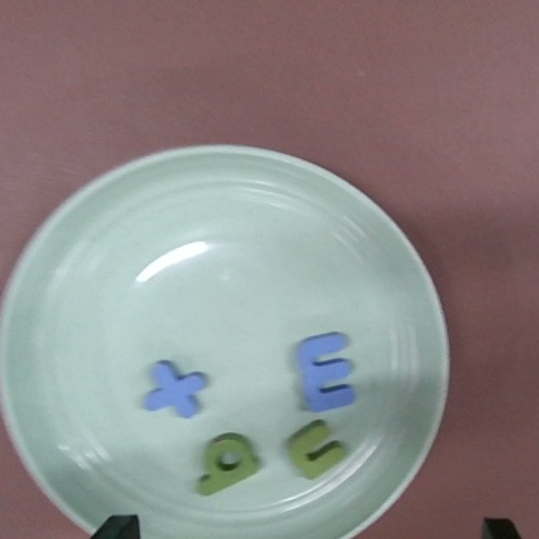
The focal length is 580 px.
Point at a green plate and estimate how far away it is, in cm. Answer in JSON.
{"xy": [224, 353], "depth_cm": 28.3}
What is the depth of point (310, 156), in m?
0.273
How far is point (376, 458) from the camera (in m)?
0.292
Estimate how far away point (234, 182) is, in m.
0.259
